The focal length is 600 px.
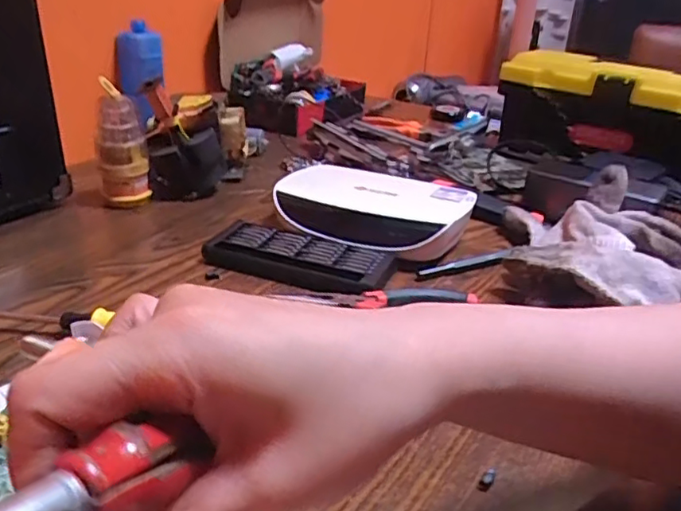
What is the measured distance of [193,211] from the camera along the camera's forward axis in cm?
60.5

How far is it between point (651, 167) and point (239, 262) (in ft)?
1.395

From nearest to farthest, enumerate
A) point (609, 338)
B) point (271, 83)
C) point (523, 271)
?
point (609, 338), point (523, 271), point (271, 83)

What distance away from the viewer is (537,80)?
2.403 ft

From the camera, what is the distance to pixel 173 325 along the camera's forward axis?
144 mm

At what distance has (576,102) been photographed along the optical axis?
715 millimetres

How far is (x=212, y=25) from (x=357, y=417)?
771 millimetres

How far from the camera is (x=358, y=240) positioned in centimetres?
51.8

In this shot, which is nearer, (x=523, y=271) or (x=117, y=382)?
(x=117, y=382)

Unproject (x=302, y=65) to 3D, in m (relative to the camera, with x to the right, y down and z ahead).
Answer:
(-0.059, -0.297, 0.930)

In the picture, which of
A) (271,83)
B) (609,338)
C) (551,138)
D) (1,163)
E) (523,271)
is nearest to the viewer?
(609,338)

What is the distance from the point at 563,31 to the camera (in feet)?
4.356

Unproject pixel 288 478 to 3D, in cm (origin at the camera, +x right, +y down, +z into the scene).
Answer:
(-1.3, 5.7, 15.3)

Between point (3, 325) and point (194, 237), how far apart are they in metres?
0.184

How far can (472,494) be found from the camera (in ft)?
1.011

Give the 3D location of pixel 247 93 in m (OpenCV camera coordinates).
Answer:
(-0.134, -0.235, 0.862)

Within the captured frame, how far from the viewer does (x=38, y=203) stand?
56.4 centimetres

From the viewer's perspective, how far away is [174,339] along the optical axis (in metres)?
0.142

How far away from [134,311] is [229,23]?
0.724 m

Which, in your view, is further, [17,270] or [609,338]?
[17,270]

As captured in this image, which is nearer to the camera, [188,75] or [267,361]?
[267,361]

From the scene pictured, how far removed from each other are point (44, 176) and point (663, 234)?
56.8cm
